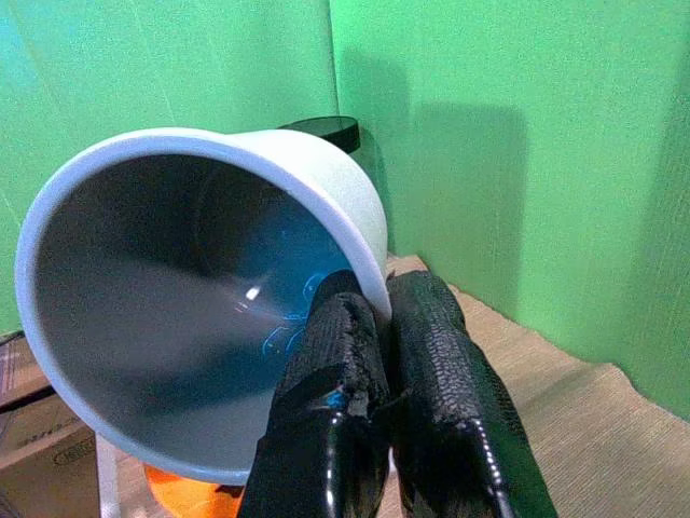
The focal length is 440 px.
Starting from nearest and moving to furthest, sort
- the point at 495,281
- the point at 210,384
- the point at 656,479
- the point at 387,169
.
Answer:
the point at 210,384 → the point at 656,479 → the point at 495,281 → the point at 387,169

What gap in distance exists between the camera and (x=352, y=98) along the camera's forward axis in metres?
0.47

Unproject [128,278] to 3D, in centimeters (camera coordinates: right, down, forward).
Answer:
(-6.3, 0.7, 12.8)

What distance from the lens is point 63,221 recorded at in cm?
9.2

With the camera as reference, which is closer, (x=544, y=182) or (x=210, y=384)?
(x=210, y=384)

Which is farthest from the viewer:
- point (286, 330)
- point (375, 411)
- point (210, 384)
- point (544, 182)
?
point (544, 182)

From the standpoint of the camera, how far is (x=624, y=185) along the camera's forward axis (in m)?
0.25

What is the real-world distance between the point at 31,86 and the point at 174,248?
15.07 inches

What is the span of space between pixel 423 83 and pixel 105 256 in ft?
1.04

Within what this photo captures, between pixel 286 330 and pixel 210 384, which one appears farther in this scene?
pixel 286 330

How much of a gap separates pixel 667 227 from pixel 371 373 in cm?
24.3

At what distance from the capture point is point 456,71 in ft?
1.08

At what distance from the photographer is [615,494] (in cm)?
23.2

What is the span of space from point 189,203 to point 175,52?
36.6 centimetres

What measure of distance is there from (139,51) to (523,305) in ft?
1.41

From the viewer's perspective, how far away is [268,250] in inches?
6.32

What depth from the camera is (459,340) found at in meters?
0.07

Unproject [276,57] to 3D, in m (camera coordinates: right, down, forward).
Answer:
(-0.074, -0.213, 0.477)

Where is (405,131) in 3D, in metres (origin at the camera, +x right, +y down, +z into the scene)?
(0.057, -0.113, 0.405)

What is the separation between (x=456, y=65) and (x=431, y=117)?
0.05 metres

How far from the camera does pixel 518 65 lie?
0.28 meters

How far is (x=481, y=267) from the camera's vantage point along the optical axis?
1.223ft

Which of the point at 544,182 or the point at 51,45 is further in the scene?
the point at 51,45
